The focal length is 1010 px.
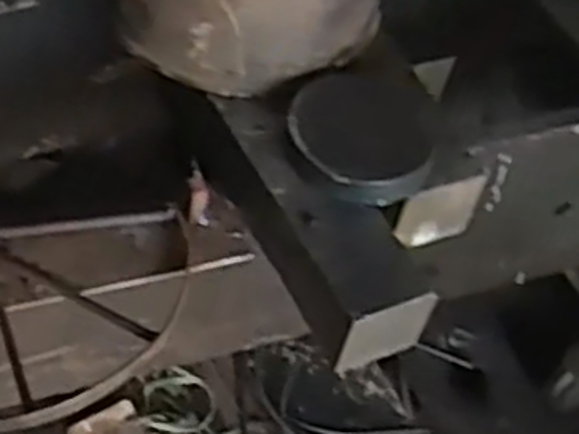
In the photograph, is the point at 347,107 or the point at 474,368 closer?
the point at 347,107

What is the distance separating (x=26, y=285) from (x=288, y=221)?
0.142 m

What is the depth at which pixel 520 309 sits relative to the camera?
1202 mm

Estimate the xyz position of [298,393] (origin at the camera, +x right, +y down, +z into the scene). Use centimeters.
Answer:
(1.0, 20.7, 118.0)

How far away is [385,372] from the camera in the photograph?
1.207 metres

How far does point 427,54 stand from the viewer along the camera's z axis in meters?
0.908

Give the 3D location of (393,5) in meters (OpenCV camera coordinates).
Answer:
(0.085, -0.175, 0.866)

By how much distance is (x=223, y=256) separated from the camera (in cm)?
55.8

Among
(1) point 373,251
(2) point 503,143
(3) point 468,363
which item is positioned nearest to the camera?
(1) point 373,251

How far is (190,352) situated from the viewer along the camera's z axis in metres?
0.700

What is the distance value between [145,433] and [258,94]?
0.570m

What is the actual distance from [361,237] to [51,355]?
23.4cm

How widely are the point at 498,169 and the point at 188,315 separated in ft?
0.733

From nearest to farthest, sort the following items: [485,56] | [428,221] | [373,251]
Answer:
[373,251]
[428,221]
[485,56]

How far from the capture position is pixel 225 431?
1.095 meters

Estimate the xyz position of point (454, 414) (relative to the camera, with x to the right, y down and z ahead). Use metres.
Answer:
(0.198, 0.239, 1.235)

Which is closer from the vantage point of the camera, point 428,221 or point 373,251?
point 373,251

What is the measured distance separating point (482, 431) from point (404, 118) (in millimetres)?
733

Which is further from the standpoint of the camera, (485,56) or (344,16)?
(485,56)

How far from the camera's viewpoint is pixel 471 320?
123.8cm

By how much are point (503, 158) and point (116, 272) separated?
275 millimetres

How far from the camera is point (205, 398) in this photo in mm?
1129

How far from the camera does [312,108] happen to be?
553mm
